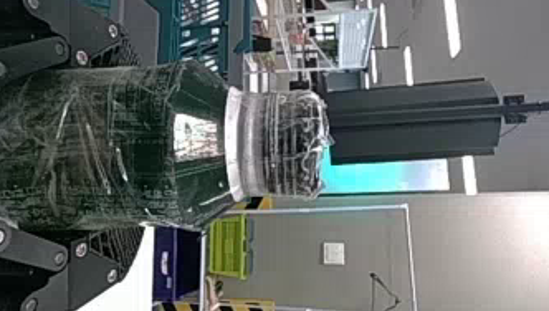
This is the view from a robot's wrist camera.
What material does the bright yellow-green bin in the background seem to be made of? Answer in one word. plastic
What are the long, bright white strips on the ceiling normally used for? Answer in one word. lighting
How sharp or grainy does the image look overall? slightly blurry, low resolution
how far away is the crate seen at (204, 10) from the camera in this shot Roughly 2.1 feet
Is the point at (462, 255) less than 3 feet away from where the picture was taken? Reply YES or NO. NO
